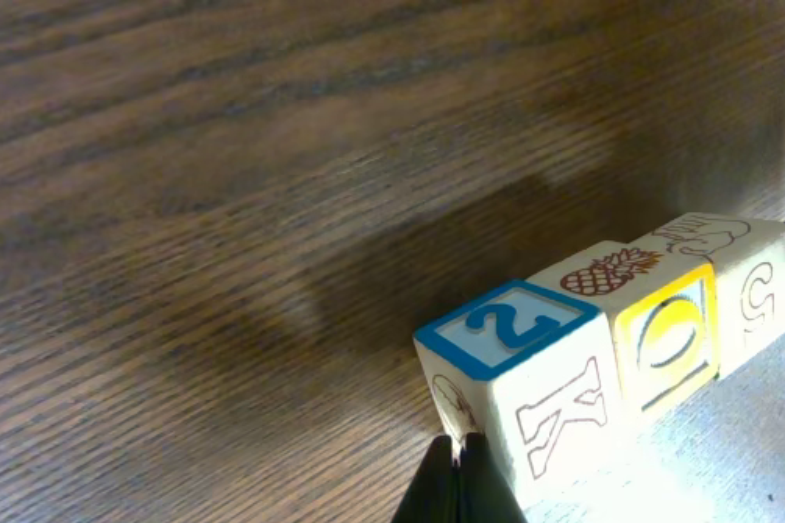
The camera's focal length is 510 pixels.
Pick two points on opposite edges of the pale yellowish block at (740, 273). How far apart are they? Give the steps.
Physical size ~ 3.5 cm
Edges: (711, 214), (773, 340)
Size in pixels = sqrt((773 - 711)**2 + (340 - 214)**2) = 140 px
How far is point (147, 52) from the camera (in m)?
0.077
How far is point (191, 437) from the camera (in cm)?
9.2
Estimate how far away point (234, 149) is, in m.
0.086
